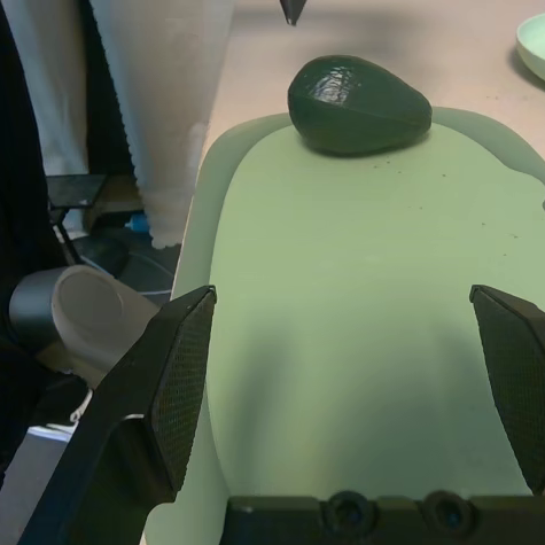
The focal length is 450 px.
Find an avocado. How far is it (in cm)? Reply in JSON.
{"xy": [351, 108], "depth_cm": 27.1}
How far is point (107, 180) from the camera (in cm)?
128.7
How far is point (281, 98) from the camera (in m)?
0.38
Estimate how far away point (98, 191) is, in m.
1.22
